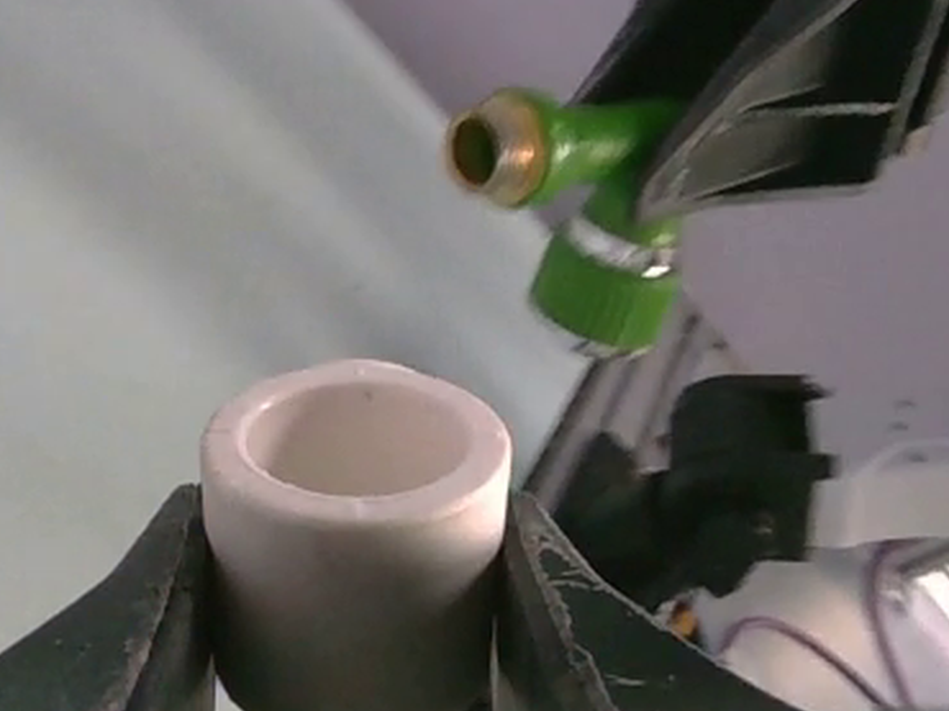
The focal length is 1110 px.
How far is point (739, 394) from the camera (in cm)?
53.0
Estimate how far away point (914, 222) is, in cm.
76.0
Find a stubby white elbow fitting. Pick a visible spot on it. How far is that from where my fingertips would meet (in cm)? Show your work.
Where the fingertips would meet: pixel (364, 509), depth ≈ 14.9 cm
Stubby white elbow fitting: pixel (355, 450), depth ≈ 13.1 cm
Forward = object depth - fingertip depth = 13.1 - 14.9 = -1.8 cm
Right of the fingertips ≈ -0.1 cm
Down from the fingertips ≈ -0.9 cm
Total distance = √(forward² + right² + down²) = √((-1.8)² + (-0.1)² + (-0.9)²) = 2.0 cm
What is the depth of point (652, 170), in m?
0.26
